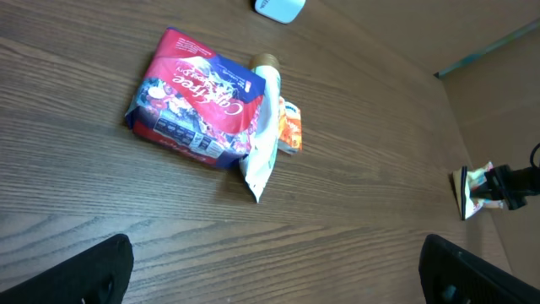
Check whether the red-and-purple packet at <197, 100> measures more than 300 millimetres from side to side. Return a boolean. False
Can you measure the orange snack packet at <289, 144> to the white tube at <257, 163> in millimetres? 81 millimetres
Compare the orange snack packet at <289, 144> with the white tube: which one is closer to the camera? The white tube
